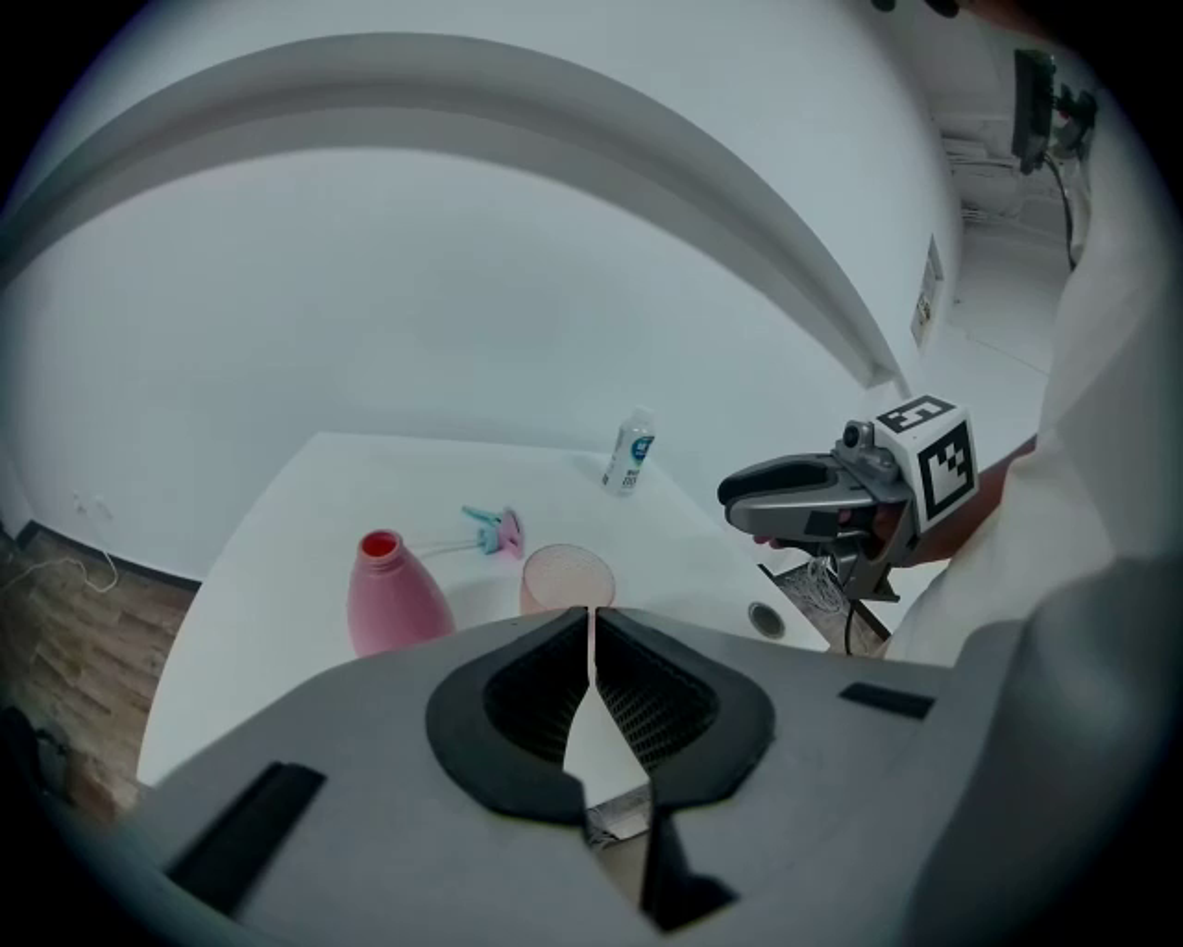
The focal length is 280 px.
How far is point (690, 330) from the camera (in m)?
0.659
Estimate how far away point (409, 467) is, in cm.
42.3
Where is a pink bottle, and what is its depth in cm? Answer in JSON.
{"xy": [396, 596], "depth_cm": 12.5}
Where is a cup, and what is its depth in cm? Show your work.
Position in the image: (564, 578)
Edges: (521, 580), (612, 573)
Apparent size = √((612 - 521)² + (580 - 573)²) = 91 px
Real size ≈ 7.3 cm
Depth = focal length · real size / apparent size = 280 · 7.3 / 91 = 22.5 cm
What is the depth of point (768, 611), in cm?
36.0
